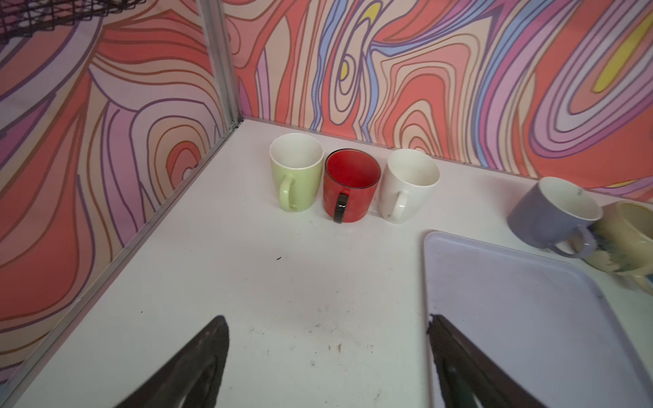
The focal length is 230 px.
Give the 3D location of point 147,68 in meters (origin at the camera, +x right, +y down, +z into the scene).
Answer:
(-0.282, -0.192, 0.354)

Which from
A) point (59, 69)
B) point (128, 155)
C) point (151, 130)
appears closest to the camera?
point (59, 69)

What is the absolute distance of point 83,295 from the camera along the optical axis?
0.32 metres

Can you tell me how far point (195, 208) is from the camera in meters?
0.38

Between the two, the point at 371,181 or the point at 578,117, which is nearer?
the point at 371,181

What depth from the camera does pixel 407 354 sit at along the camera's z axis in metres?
0.28

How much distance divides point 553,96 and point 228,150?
666 millimetres

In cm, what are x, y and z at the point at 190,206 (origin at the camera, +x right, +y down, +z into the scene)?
(-23.3, 1.0, 38.4)

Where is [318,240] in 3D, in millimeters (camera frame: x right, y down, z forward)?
(-17, 61, 366)

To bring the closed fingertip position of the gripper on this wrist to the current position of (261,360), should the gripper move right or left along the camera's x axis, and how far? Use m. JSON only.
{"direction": "left", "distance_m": 0.076}

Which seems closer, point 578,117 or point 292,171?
point 292,171

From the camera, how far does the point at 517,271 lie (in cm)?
36.4

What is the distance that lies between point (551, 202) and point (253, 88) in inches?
24.40

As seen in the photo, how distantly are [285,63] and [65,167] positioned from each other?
0.40m

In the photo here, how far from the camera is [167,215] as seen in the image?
37.0 centimetres

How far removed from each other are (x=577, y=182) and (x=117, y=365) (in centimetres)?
90.4

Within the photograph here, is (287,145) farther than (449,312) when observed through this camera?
Yes

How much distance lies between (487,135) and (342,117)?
336 mm

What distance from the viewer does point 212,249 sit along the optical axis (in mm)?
339

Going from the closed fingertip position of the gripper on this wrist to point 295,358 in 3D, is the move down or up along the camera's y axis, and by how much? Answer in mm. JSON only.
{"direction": "down", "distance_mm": 121}

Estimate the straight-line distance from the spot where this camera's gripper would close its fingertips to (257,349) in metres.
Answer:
0.22

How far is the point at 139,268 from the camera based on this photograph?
31.1 centimetres

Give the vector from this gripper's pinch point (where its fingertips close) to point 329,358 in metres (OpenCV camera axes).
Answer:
(0.001, 0.123, 0.173)

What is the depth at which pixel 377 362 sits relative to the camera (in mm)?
269

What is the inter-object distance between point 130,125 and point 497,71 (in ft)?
2.13

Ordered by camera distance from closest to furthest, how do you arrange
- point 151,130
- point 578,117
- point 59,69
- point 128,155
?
point 59,69
point 128,155
point 151,130
point 578,117

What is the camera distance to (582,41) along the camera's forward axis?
0.39m
